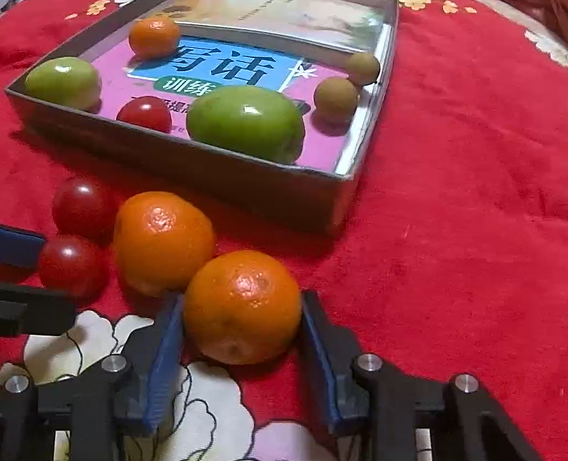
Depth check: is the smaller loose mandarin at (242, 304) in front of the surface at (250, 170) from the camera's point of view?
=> Yes
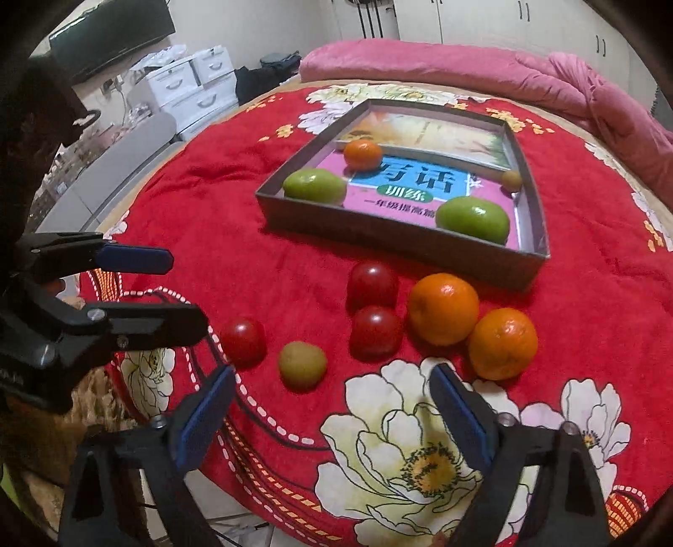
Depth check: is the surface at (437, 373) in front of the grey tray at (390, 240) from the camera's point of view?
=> Yes
